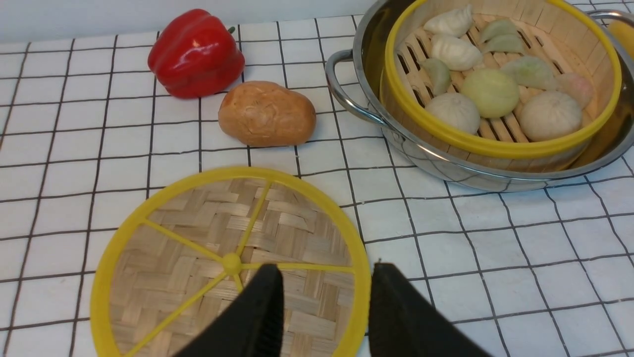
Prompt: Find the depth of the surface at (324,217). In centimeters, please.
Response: 38.5 centimeters

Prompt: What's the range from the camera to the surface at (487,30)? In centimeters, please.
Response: 48.0 centimeters

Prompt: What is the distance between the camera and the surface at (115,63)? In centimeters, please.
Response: 49.6 centimeters

